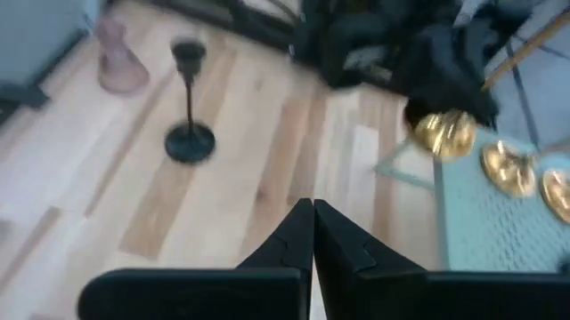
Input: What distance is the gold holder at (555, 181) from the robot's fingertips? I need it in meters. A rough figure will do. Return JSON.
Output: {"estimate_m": 0.37}
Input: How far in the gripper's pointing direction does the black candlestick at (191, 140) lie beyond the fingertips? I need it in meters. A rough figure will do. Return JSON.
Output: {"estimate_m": 0.28}
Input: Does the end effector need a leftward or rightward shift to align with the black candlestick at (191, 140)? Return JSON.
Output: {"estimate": "left"}
